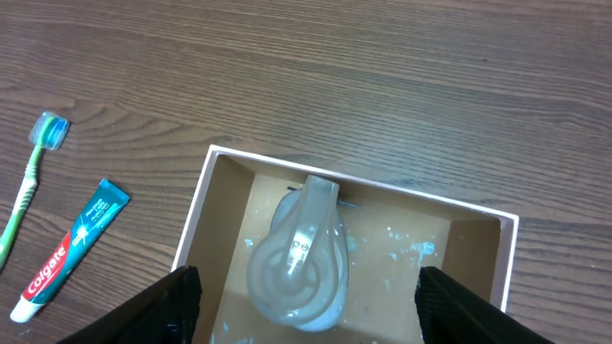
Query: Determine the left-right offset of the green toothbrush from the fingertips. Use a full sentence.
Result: Seen from the wrist camera, the green toothbrush is offset from the fingertips by 0.266 metres to the left.
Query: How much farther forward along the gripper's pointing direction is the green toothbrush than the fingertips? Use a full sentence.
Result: Depth-wise, along the approach, the green toothbrush lies in front of the fingers by 0.236 metres.
